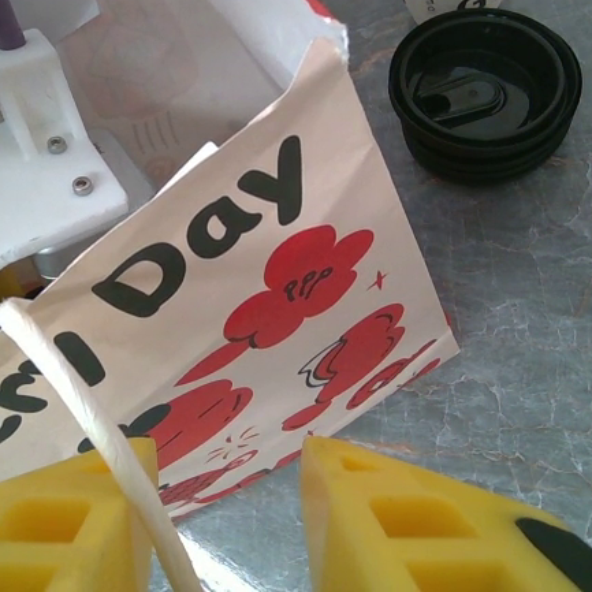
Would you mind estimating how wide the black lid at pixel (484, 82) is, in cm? 9.0 cm
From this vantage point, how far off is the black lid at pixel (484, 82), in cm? 28.8 cm
